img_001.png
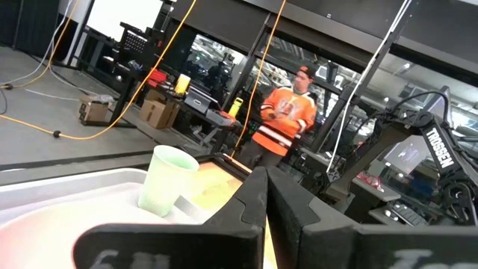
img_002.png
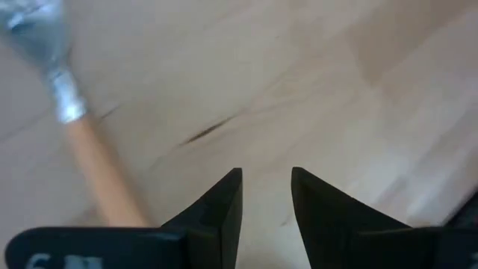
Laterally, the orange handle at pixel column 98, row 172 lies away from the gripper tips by 3.6 inches left.
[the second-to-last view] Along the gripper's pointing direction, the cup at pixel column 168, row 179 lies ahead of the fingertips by 9.8 inches.
